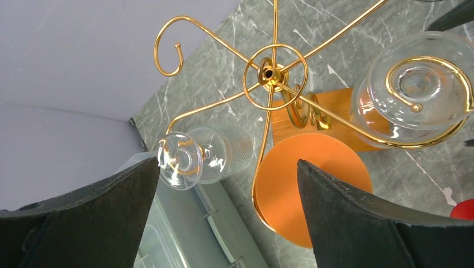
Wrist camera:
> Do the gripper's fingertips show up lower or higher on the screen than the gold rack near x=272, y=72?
Lower.
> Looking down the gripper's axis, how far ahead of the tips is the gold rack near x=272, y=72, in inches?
3.2
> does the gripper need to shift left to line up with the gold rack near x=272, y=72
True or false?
False.
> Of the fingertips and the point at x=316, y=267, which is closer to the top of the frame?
The fingertips.
